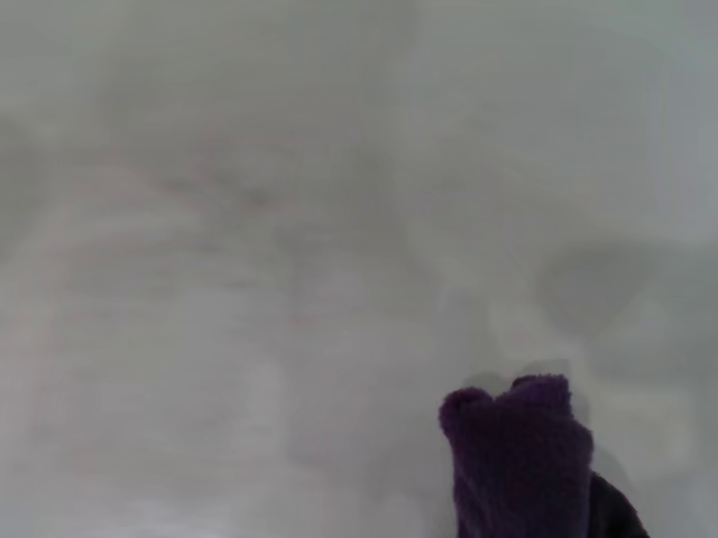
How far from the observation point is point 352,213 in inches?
11.25

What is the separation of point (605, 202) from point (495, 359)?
8.3 cm

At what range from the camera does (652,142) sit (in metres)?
0.296

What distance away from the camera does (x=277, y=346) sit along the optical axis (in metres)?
0.275

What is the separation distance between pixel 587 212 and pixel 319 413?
0.139 meters

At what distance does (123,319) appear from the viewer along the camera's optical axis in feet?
0.919

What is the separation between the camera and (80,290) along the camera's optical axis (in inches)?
11.16

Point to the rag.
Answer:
(522,464)

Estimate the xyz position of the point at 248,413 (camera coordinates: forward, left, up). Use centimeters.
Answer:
(27.0, 4.7, -5.7)

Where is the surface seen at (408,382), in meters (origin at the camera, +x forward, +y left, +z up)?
(0.271, -0.017, -0.045)

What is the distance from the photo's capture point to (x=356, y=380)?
0.889ft

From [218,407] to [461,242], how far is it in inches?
4.70

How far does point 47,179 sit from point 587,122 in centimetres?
23.4

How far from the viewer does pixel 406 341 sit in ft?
0.900

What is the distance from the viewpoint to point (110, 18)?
0.313m
